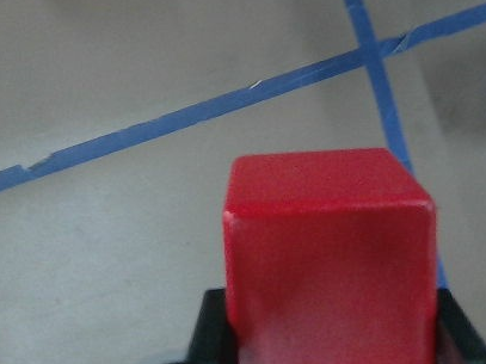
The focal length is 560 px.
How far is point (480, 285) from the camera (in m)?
0.319
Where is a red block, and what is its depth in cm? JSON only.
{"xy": [328, 230], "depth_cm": 12.8}
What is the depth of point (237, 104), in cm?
29.4
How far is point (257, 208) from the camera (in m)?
0.127
